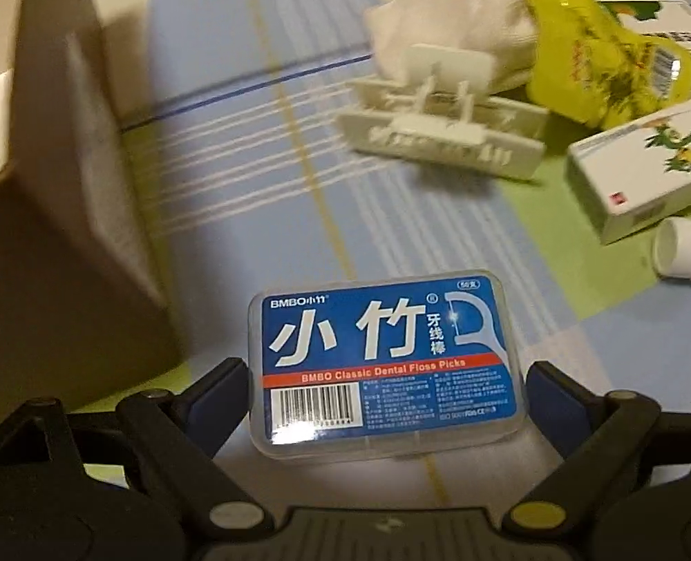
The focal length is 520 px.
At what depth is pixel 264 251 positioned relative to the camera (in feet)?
0.659

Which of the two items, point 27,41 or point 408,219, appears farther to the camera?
point 408,219

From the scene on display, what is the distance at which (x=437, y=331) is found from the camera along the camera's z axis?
14.0 cm

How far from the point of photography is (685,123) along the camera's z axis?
0.175m

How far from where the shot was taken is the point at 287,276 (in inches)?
7.70

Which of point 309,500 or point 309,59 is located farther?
point 309,59

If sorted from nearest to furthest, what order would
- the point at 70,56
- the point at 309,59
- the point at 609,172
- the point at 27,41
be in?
the point at 27,41, the point at 70,56, the point at 609,172, the point at 309,59

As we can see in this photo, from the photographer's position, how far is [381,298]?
0.146 metres

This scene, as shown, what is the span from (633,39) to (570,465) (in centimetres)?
22.8

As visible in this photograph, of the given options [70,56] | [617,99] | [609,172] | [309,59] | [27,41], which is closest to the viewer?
[27,41]

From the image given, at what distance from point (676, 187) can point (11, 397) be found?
0.826ft

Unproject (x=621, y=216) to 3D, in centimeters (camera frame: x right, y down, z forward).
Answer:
(10.3, -2.3, 17.3)

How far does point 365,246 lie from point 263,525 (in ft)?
0.477

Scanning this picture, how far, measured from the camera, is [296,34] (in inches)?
10.16

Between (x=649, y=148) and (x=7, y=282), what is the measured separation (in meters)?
0.220

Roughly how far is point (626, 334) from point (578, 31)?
128mm

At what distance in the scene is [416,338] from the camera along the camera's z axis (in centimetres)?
14.0

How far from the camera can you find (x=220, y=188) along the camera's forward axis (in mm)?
216

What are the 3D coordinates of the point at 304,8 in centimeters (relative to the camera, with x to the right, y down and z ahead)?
(-2.6, -15.6, 26.8)

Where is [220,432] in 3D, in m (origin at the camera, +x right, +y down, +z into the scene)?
(-0.031, 0.037, 0.120)

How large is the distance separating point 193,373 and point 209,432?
69 millimetres

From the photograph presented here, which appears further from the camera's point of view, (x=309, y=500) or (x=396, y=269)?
(x=396, y=269)

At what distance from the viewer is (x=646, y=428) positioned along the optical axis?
7.8 cm
